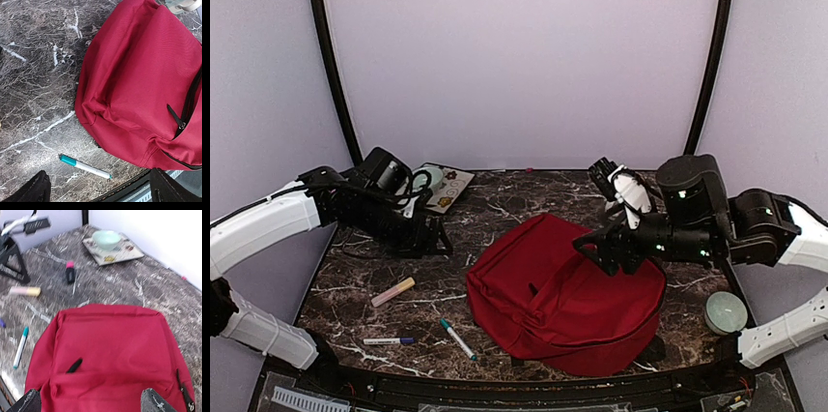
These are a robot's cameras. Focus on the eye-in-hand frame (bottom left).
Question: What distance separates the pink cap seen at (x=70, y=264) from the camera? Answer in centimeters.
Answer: 58.1 cm

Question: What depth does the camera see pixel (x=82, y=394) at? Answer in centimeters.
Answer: 27.1 cm

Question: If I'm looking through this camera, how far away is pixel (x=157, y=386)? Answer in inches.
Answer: 10.3 in

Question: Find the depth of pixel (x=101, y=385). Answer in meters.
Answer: 0.273 m

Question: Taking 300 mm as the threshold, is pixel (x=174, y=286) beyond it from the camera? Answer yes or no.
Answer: Yes

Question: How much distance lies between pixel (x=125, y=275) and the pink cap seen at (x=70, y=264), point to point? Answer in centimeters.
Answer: 20.5 cm

